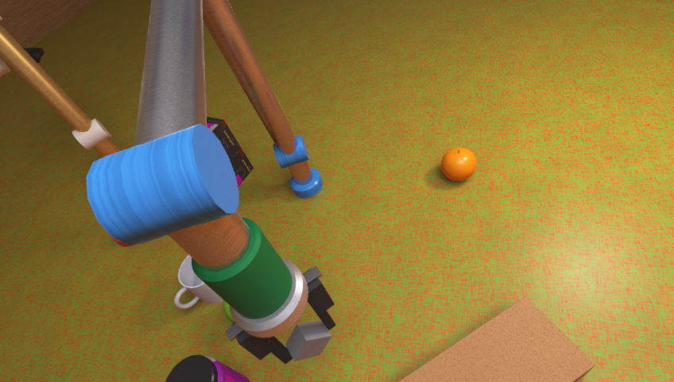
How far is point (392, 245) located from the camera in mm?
706

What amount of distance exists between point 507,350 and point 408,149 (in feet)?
1.660

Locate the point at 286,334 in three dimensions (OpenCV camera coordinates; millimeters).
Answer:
(-93, 264, 641)

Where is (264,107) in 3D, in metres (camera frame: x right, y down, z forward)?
(-0.131, -0.151, 0.627)

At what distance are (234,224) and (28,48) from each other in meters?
1.269

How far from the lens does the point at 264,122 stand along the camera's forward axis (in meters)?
0.665

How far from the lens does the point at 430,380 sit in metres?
0.490

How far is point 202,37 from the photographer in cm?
31.2

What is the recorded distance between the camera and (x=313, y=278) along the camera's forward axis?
0.348 metres

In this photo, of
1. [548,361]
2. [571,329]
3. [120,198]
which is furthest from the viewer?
[571,329]

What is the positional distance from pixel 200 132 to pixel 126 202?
0.186ft

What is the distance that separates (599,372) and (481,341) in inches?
6.58

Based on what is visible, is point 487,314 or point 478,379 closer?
point 478,379

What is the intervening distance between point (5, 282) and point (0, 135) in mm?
1028

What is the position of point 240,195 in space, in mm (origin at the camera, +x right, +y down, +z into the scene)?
(-254, 12, 916)

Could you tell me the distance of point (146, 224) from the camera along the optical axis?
0.655 ft

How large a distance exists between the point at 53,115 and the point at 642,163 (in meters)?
2.087

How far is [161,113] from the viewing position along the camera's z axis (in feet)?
0.736

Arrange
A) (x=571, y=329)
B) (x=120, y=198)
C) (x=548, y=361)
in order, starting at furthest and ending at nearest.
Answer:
(x=571, y=329)
(x=548, y=361)
(x=120, y=198)

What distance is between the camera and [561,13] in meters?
1.084

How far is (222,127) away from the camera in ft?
2.780

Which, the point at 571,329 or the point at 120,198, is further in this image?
the point at 571,329
